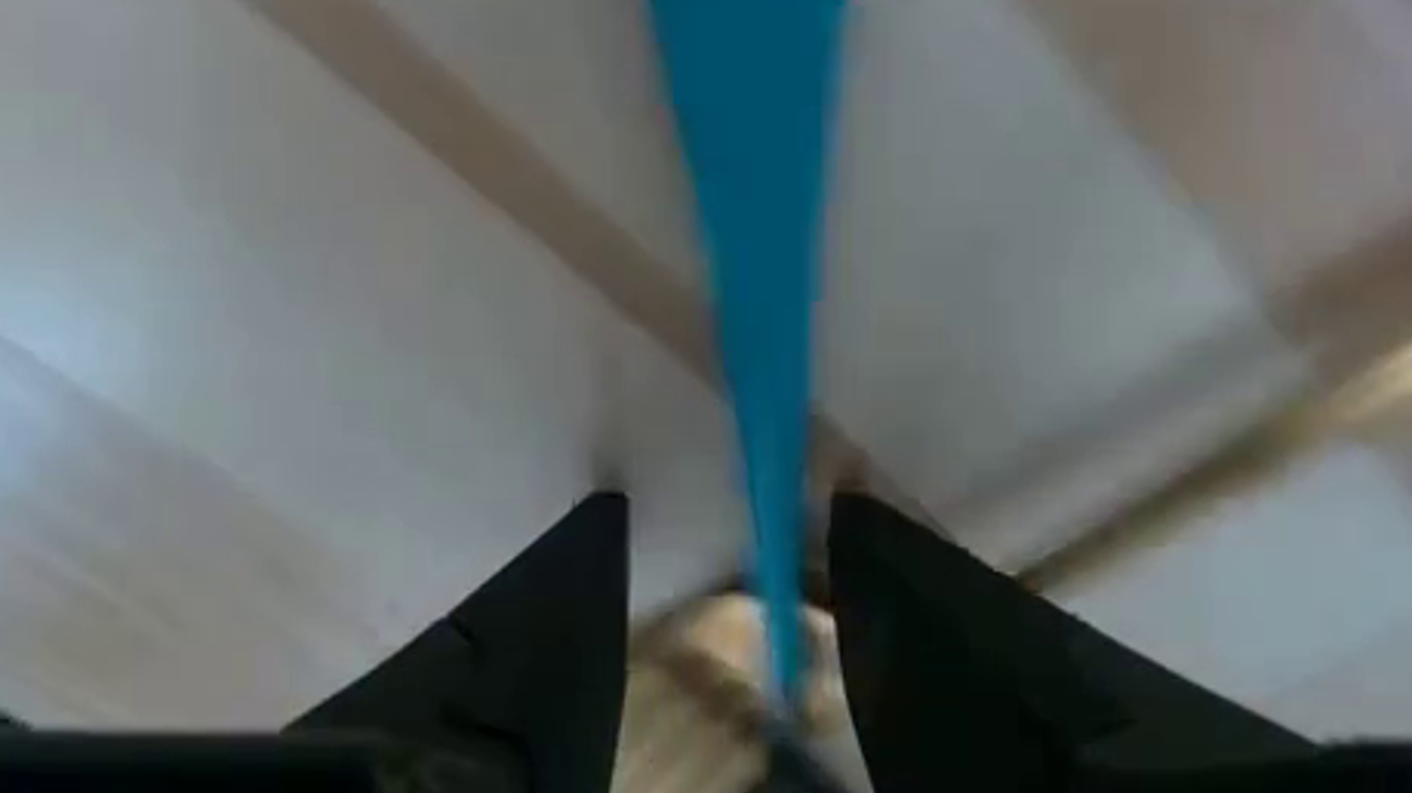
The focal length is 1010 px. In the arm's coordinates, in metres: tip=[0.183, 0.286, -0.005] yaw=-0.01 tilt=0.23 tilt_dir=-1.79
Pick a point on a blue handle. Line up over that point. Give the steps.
Blue handle: at (779, 616)
Spot straight below the gripper: (740, 538)
Offset right in the picture ≈ 0.005 m
Offset up in the picture ≈ -0.009 m
Picture right, in the arm's axes = (cos(yaw), sin(yaw)) = (cos(-0.01), sin(-0.01)) = (1.000, -0.010)
Picture up, in the arm's axes = (-sin(yaw), cos(yaw)) = (0.010, 1.000)
Move = offset right * picture right + offset up * picture up = 0.005 * (1.000, -0.010) + (-0.009) * (0.010, 1.000) = (0.005, -0.009) m
Goal = tip + move = (0.183, 0.286) + (0.005, -0.009) = (0.188, 0.277) m
Distance to move = sqrt(0.005^2 + (-0.009)^2) = 0.010 m
Lined up before the move (within 0.02 m)? 0.010 < 0.02, so yes
